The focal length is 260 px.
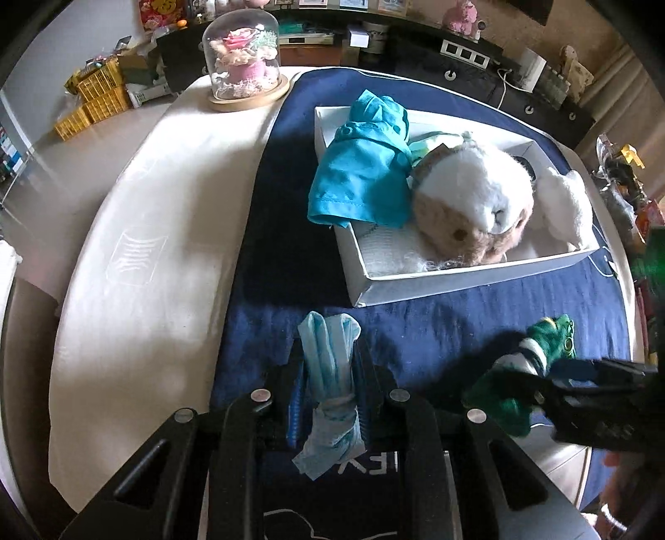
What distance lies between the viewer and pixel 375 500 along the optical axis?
12.2 centimetres

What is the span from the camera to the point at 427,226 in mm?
136

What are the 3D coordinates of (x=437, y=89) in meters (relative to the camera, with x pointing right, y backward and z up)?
(0.195, -0.330, 0.348)

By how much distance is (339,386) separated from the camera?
10.1cm

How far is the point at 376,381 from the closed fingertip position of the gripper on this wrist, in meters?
0.047

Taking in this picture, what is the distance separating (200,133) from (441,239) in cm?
29.2

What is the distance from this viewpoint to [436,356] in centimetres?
16.2

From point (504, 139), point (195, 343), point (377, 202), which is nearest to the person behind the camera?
point (377, 202)

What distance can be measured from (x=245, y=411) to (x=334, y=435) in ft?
0.160

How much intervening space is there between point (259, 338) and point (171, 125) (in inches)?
12.72

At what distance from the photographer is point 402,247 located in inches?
5.81

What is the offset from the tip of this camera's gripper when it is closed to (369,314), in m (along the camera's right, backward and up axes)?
(0.028, -0.040, 0.014)

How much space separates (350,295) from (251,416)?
0.111 m

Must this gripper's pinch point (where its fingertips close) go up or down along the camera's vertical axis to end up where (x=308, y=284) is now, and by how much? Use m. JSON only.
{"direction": "up", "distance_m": 0.034}

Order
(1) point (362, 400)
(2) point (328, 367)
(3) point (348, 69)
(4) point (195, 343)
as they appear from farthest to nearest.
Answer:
(3) point (348, 69)
(4) point (195, 343)
(2) point (328, 367)
(1) point (362, 400)

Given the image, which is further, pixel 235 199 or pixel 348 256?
pixel 235 199

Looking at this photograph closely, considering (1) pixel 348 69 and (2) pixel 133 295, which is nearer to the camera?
(2) pixel 133 295

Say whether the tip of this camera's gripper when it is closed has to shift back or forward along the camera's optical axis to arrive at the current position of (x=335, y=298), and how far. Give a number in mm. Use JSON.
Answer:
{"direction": "forward", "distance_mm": 41}

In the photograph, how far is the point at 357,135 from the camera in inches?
5.10

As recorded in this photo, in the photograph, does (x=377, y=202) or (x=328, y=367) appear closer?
(x=328, y=367)

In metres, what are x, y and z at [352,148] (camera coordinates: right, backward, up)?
(0.013, -0.129, 0.075)

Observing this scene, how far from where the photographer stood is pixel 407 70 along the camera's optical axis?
2.575 feet

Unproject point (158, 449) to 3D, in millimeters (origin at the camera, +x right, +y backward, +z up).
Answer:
(-49, -50, -48)

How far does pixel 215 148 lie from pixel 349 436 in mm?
287

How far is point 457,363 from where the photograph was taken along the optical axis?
160mm

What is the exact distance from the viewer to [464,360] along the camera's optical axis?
0.161 metres

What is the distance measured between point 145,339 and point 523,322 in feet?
1.017
